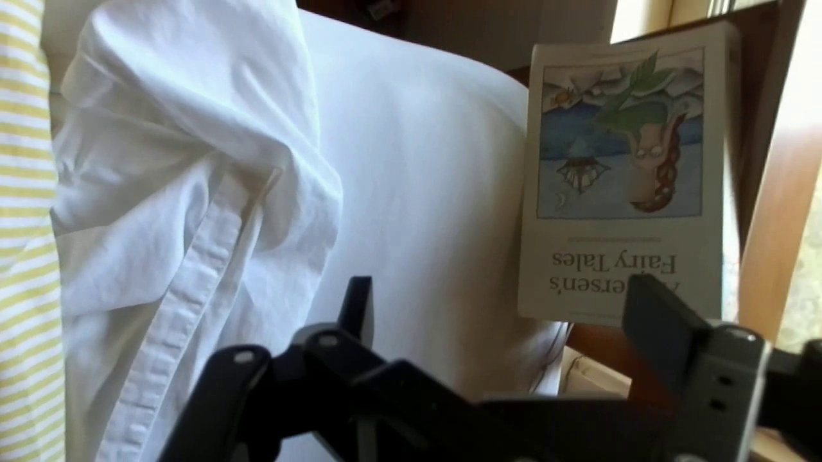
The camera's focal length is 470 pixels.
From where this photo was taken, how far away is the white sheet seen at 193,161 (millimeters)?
233 mm
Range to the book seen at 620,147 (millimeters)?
325 mm
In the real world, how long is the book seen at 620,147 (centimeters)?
19.7 cm
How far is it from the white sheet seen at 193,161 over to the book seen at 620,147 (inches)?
10.6 in
